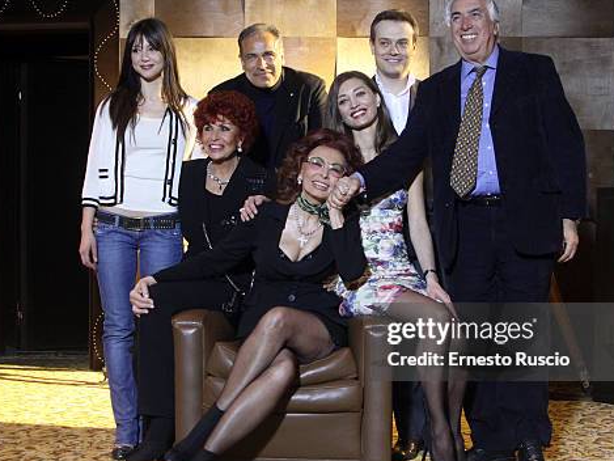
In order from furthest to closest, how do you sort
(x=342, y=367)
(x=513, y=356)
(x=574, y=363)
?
(x=574, y=363) > (x=513, y=356) > (x=342, y=367)

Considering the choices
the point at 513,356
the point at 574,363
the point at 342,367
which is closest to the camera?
the point at 342,367

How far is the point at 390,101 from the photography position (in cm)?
421

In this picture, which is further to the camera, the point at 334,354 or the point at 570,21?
the point at 570,21

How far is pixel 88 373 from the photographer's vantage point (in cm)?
618

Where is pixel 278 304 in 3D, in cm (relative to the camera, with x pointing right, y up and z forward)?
(-10, -26, 370)

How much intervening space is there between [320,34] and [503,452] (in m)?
2.98

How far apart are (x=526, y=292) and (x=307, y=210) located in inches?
33.2

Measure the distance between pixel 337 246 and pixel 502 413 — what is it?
0.87m

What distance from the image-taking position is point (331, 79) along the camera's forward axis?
19.7ft

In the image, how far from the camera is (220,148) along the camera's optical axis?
12.9 ft

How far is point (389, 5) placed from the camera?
6012mm

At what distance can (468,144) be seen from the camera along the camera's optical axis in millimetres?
3725

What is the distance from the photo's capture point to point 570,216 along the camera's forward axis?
12.1 feet

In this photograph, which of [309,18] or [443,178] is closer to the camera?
[443,178]

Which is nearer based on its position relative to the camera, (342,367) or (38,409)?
(342,367)

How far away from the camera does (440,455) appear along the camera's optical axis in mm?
3625

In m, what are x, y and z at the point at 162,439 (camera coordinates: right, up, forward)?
(-0.53, -0.77, 3.85)

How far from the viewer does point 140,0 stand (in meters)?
6.18

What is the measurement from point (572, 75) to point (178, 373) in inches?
132

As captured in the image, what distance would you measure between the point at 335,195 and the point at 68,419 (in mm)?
1870

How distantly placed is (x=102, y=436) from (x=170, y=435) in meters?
0.64

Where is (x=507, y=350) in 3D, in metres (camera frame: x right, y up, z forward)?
(0.82, -0.49, 4.27)
